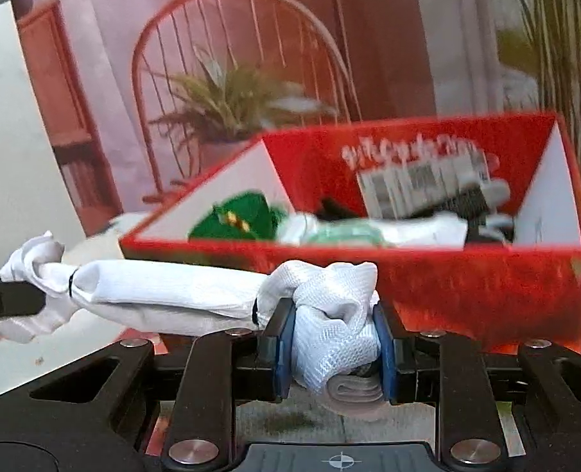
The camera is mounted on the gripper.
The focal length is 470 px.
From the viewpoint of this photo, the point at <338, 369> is 11.3 centimetres away.
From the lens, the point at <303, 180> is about 52.0 centimetres away.
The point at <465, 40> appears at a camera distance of 54.8 centimetres.
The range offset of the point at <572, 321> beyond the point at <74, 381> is 13.8 centimetres.
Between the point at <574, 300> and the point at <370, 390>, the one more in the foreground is the point at <370, 390>.
